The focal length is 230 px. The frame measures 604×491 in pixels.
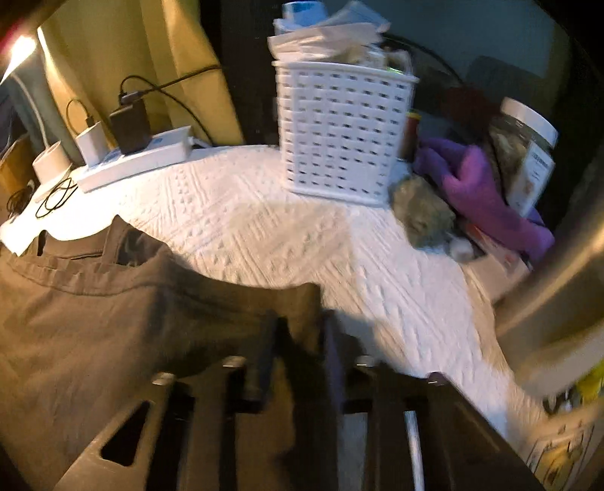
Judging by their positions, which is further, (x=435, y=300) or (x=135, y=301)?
(x=435, y=300)

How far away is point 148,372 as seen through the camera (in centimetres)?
8.1

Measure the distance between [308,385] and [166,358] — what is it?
0.226 ft

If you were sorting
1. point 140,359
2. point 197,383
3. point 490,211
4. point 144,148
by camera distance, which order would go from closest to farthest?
point 197,383 < point 140,359 < point 490,211 < point 144,148

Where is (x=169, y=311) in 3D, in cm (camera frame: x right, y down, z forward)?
(-7.0, 2.9, 10.7)

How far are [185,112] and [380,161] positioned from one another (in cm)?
24.2

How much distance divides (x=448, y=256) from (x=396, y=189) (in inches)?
2.70

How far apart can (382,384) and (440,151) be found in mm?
215

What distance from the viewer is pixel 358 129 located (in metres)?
0.142

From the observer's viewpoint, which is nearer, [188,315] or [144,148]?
[188,315]

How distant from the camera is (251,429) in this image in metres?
0.083

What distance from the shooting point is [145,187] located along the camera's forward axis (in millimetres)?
215

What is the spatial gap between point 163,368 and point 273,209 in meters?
0.142

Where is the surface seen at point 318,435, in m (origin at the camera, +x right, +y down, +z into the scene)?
(0.007, 0.080, 0.083)

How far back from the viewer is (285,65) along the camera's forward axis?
11.5cm

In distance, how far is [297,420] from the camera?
3.41 inches

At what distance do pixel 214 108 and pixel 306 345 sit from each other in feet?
0.868

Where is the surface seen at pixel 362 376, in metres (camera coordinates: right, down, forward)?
(0.020, 0.040, 0.070)

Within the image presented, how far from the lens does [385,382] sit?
0.065 meters

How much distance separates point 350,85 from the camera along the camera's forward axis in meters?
0.117

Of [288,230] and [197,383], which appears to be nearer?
[197,383]

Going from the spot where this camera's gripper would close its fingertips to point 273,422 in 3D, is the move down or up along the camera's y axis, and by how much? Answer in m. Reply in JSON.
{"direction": "down", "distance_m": 0.039}

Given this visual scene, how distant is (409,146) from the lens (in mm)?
234

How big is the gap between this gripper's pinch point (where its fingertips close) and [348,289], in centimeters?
3.5

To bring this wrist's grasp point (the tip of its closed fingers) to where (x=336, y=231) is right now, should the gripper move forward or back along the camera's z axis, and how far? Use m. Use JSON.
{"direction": "forward", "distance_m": 0.043}

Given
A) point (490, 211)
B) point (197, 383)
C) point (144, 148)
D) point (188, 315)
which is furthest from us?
point (144, 148)

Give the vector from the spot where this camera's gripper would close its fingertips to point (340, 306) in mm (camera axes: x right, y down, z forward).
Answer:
(21, -7, 5)
